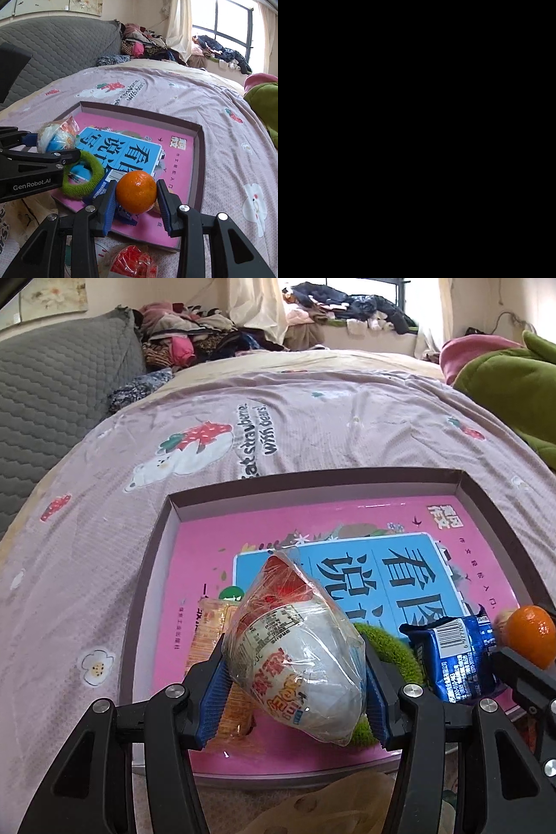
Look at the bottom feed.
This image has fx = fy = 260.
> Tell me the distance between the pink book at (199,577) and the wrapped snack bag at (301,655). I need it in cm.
approx. 14.3cm
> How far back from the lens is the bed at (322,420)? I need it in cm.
approx. 35.4cm
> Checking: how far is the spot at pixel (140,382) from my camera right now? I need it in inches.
approx. 31.8in
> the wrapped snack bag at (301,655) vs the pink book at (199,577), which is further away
the pink book
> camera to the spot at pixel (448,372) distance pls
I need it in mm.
approx. 474mm
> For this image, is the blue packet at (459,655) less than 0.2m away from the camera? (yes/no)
yes
